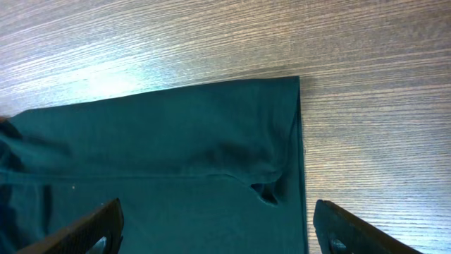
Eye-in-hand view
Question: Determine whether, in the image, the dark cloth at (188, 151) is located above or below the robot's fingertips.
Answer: above

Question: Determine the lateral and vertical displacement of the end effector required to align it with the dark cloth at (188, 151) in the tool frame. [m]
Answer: left: 0.040 m; down: 0.060 m

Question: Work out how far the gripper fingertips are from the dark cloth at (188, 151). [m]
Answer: ~0.166 m

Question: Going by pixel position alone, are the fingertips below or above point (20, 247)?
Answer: above

